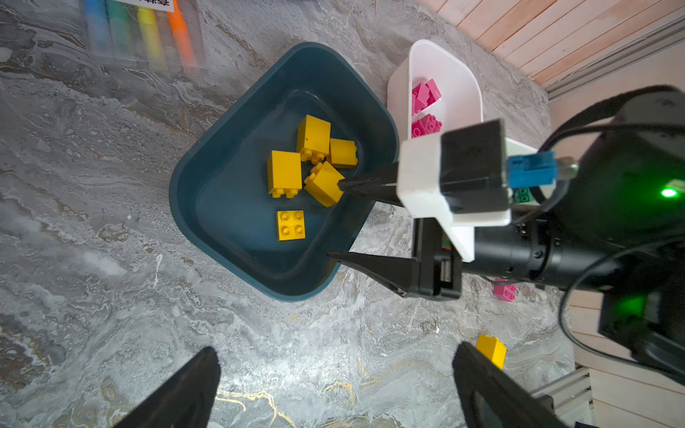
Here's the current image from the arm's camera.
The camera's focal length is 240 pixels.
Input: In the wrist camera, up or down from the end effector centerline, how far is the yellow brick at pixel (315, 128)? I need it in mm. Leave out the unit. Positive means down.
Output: -51
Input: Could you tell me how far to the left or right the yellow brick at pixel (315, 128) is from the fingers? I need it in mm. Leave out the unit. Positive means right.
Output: -20
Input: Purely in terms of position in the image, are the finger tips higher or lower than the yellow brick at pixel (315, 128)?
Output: lower
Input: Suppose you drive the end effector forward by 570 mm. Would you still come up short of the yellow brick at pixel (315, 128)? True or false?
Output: false
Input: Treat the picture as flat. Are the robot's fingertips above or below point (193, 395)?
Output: above
